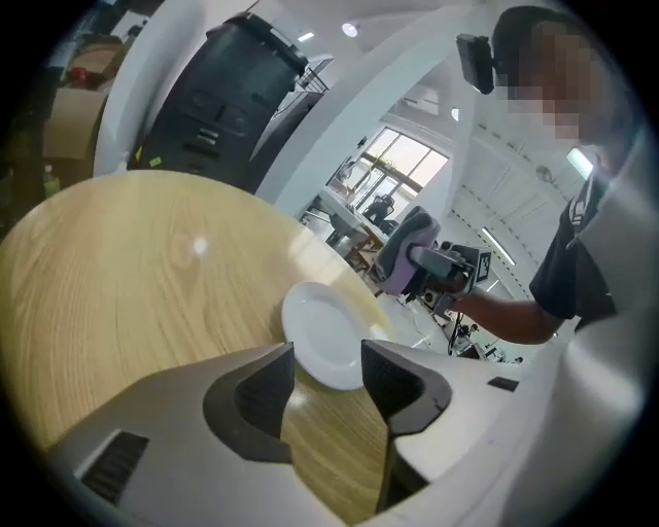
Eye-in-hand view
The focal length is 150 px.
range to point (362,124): 589 mm
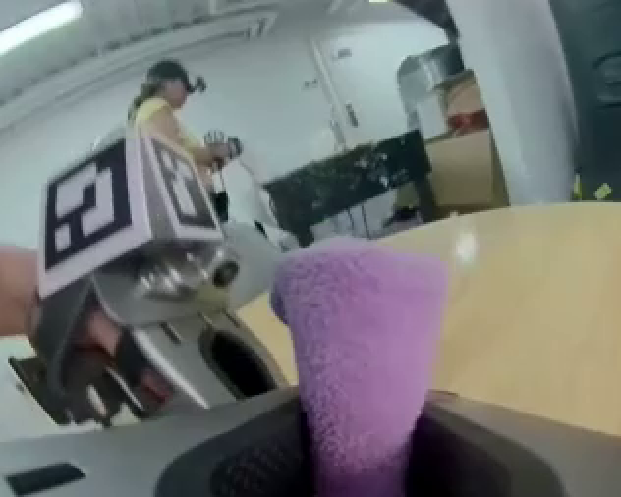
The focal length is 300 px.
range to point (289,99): 3192 mm
